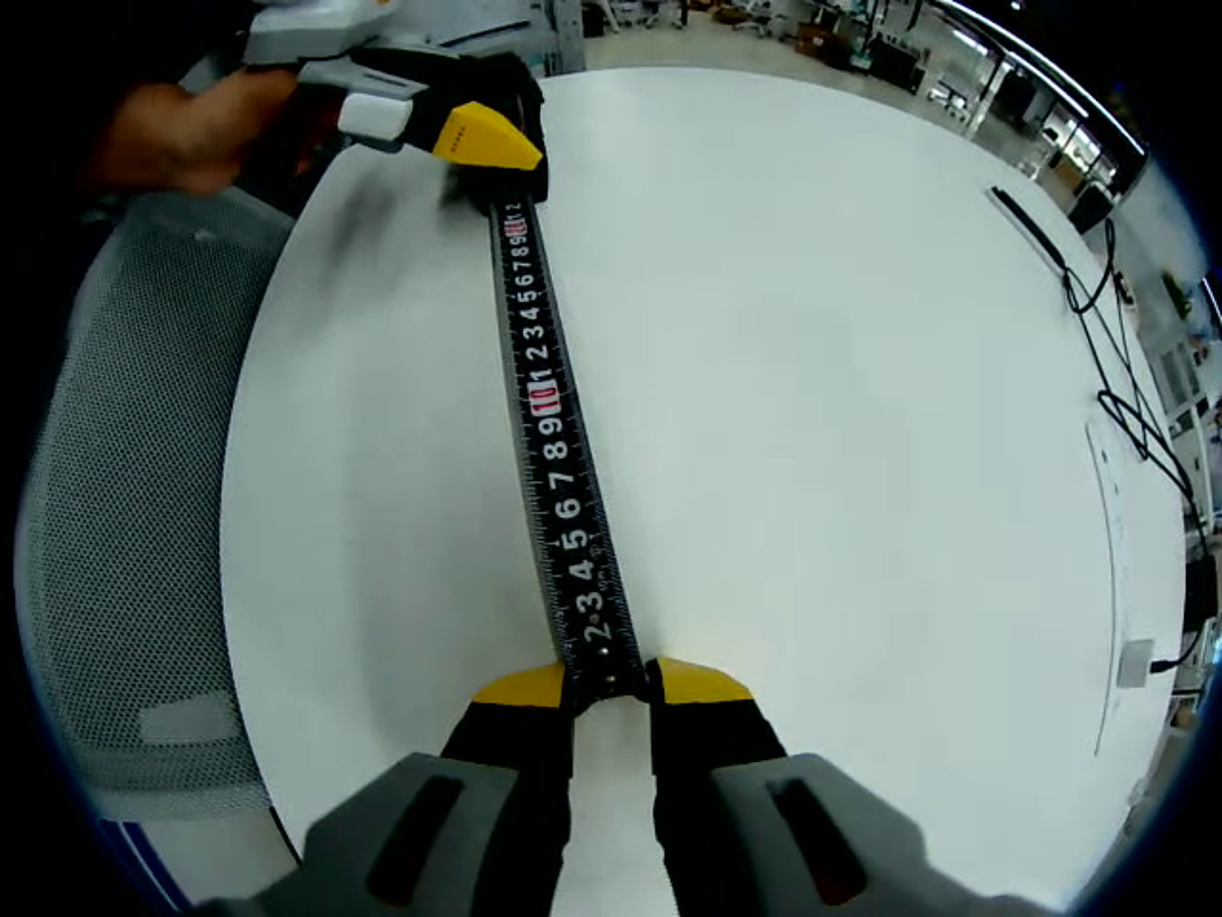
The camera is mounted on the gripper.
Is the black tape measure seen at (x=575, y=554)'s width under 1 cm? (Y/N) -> N
